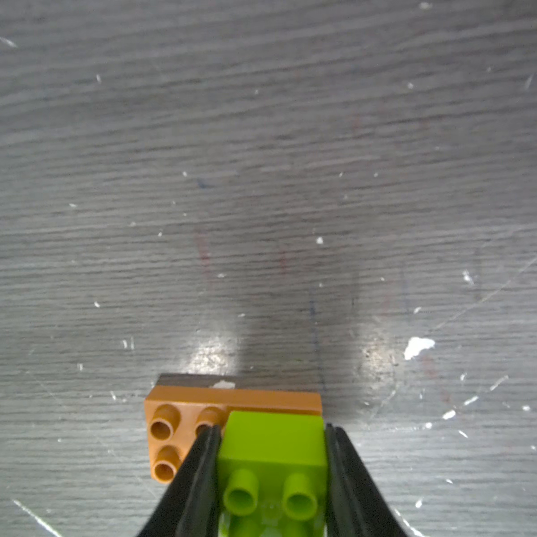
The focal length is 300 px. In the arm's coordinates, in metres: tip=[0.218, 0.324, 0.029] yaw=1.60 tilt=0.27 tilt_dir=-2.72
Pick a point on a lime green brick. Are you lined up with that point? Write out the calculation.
Lime green brick: at (271, 461)
Where the gripper would land: (284, 441)
Gap right in the image ≈ -0.002 m
Gap up in the image ≈ 0.007 m (measured in the arm's xy plane; from this camera angle, the point appears below the landing spot)
Image right, in the arm's axes = (cos(yaw), sin(yaw)) = (cos(1.60), sin(1.60)) = (-0.029, 1.000)
Image up, in the arm's axes = (-sin(yaw), cos(yaw)) = (-1.000, -0.029)
Move = gap right × image right + gap up × image up = -0.002 × (-0.029, 1.000) + 0.007 × (-1.000, -0.029) = (-0.007, -0.002) m
New position = tip + move = (0.218, 0.324) + (-0.007, -0.002) = (0.211, 0.322) m
Distance to move = √((-0.007)² + (-0.002)²) = 0.007 m
Lined up (within 0.02 m)? 0.007 < 0.02, so yes
